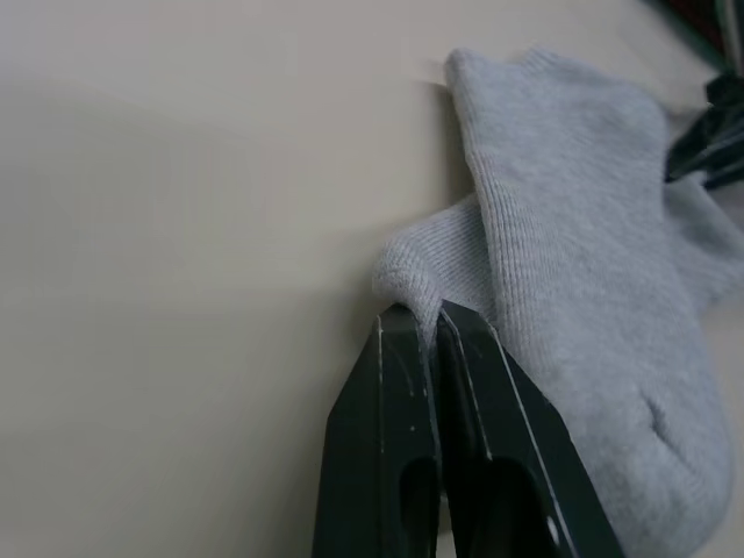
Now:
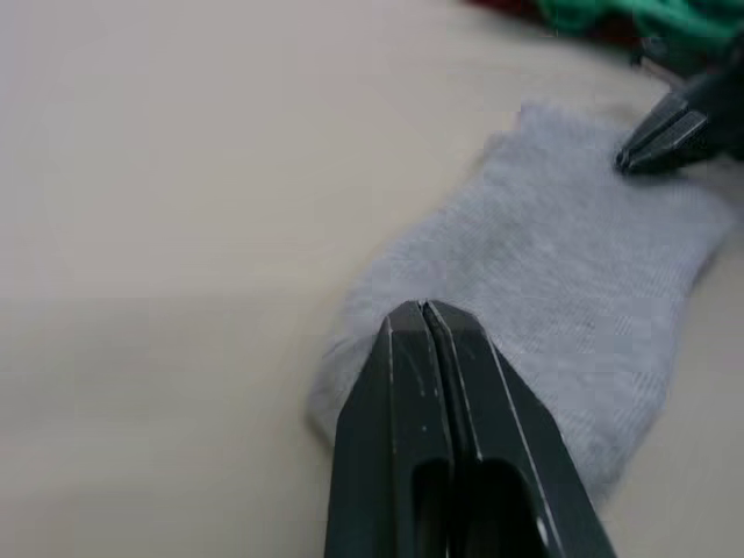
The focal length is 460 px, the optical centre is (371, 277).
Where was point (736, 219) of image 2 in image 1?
out of view
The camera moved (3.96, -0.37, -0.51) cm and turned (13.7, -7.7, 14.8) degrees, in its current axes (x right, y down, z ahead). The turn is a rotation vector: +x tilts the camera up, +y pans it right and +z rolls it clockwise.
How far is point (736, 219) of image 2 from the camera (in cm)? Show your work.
Same point in image 1: out of view, so can't triangulate
Estimated depth: about 17.0 cm
